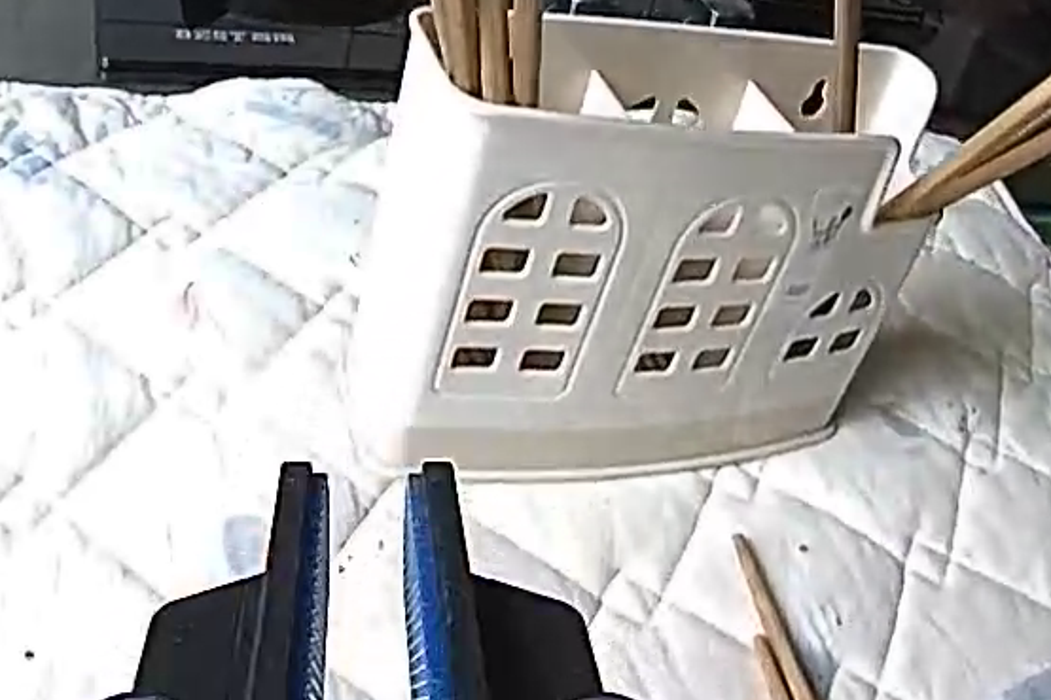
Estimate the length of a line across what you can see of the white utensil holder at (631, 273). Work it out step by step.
Physical size: about 15.3 cm
Opposite edges: (623, 471), (667, 24)
Size in pixels = sqrt((667 - 623)^2 + (471 - 24)^2) = 449 px
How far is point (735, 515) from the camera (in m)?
0.383
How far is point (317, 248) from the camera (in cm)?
47.6
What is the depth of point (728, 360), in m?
0.376
